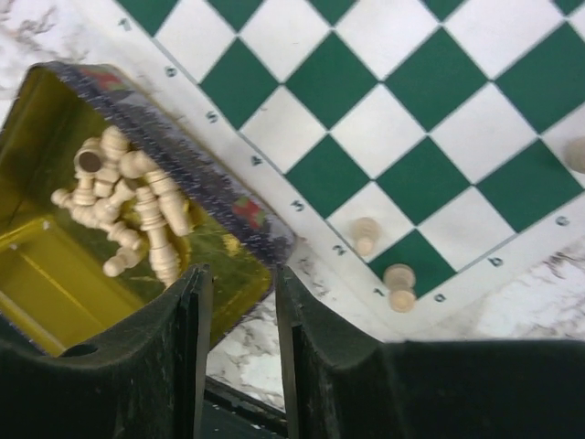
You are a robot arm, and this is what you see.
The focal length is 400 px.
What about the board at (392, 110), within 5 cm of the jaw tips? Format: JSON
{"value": false}
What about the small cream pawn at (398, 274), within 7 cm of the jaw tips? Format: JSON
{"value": false}
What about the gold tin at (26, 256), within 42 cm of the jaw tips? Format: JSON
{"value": true}
